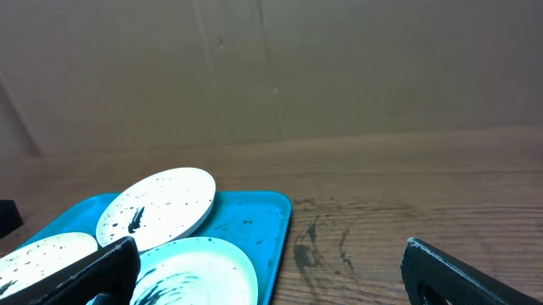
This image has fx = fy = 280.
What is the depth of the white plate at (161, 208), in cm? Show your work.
Physical size ≈ 18.2 cm
Opposite edges: (96, 230), (214, 190)
Size in pixels = sqrt((214 - 96)^2 + (230 - 190)^2) = 125 px
Depth = focal length * physical size / size in pixels = 280 * 18.2 / 125 = 40.8 cm
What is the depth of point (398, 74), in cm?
51.2
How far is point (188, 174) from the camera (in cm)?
49.0
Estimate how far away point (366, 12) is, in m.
0.482
